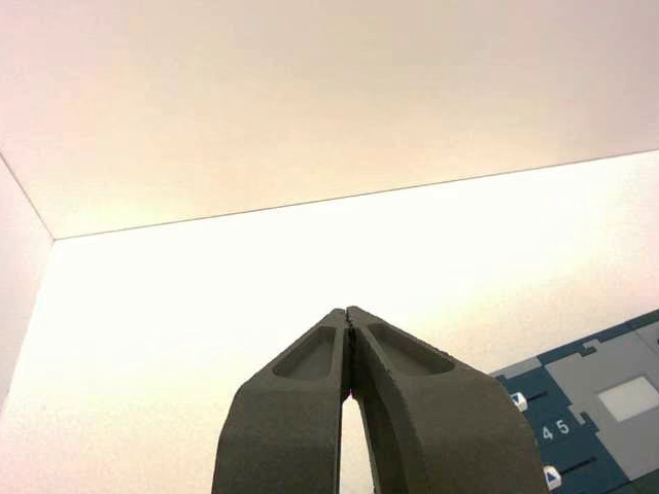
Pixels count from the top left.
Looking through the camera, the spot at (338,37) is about 51 centimetres away.
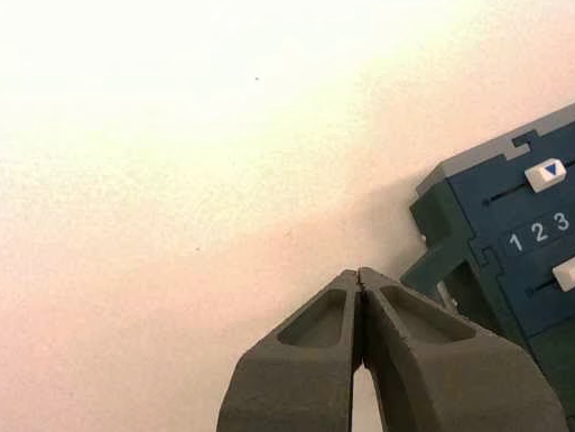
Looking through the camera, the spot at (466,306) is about 28 centimetres away.
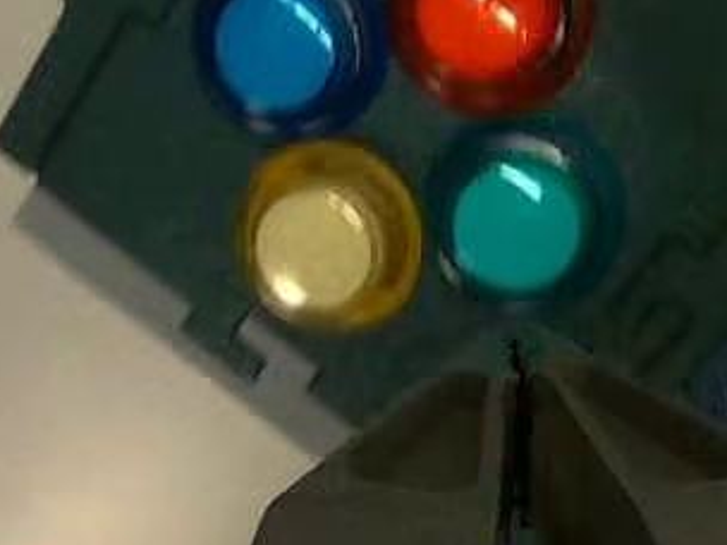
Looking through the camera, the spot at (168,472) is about 29 centimetres away.
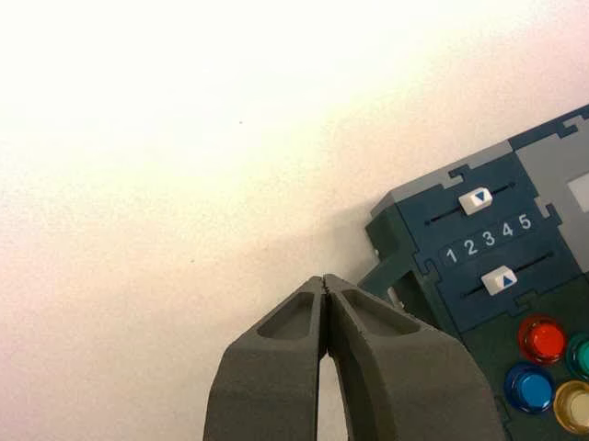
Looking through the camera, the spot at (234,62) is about 40 centimetres away.
